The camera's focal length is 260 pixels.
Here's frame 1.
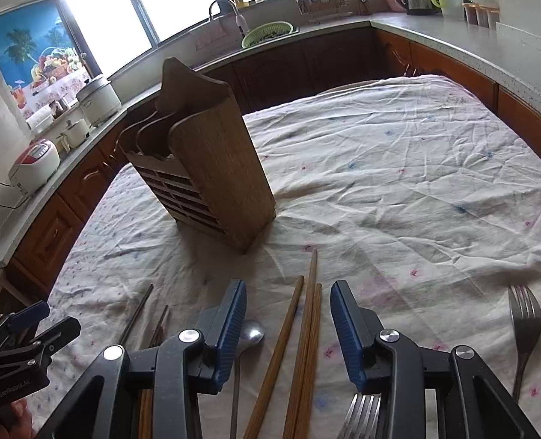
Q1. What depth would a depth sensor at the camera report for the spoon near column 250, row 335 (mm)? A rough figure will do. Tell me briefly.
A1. Maybe 188 mm.

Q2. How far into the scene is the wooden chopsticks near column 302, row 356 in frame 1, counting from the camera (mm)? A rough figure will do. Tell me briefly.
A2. 167 mm, roughly.

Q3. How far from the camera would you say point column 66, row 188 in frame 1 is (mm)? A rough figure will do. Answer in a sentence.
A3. Point column 66, row 188 in frame 1 sits about 919 mm away.

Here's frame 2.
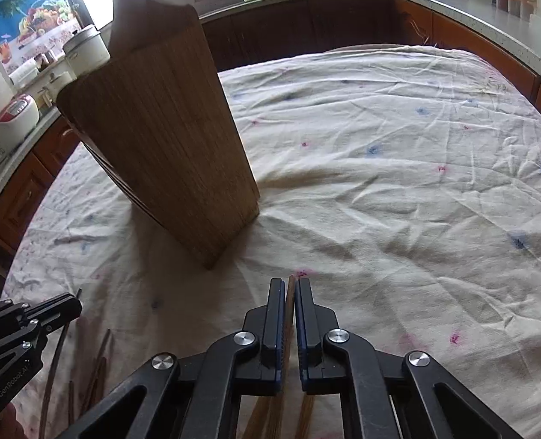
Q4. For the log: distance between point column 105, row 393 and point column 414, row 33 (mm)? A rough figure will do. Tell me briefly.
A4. Roughly 1097 mm in a straight line.

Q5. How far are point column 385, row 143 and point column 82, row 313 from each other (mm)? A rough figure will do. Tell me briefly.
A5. approx 298 mm

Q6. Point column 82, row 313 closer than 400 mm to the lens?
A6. yes

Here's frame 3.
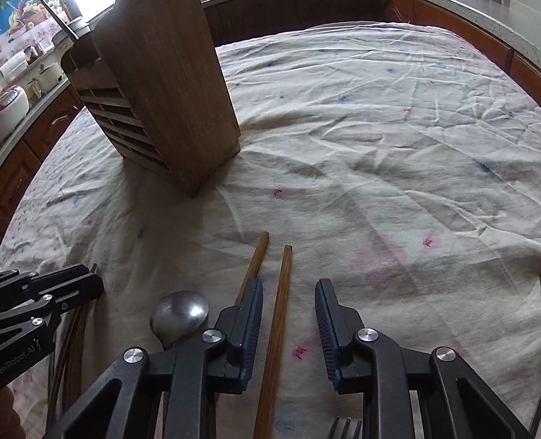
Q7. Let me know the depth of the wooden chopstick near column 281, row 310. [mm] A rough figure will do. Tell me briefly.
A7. Roughly 124 mm from the viewpoint.

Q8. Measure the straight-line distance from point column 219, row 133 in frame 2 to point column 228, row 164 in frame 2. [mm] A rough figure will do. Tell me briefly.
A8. Close to 21 mm.

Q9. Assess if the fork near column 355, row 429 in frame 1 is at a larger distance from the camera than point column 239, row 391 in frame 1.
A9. no

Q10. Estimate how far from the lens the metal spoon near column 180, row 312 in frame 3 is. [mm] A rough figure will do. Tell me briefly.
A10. 134 mm, roughly.

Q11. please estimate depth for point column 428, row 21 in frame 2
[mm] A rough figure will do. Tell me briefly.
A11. 506 mm.

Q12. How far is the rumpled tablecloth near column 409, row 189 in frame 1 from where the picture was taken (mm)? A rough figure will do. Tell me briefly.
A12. About 232 mm.

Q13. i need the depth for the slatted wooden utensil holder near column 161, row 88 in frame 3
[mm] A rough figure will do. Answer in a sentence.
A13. That's 128 mm.

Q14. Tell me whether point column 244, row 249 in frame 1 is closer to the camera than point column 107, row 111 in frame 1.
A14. yes

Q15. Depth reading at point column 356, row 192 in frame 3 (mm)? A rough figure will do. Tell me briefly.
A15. 152 mm or so.

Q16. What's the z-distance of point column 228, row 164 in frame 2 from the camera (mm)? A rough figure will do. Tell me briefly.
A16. 148 mm from the camera.

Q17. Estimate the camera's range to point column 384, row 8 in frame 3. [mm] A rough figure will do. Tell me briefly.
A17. Roughly 724 mm.

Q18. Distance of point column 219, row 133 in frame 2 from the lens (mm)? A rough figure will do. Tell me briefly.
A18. Roughly 133 mm.

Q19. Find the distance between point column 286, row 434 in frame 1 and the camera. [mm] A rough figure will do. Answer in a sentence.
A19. It's about 129 mm away.

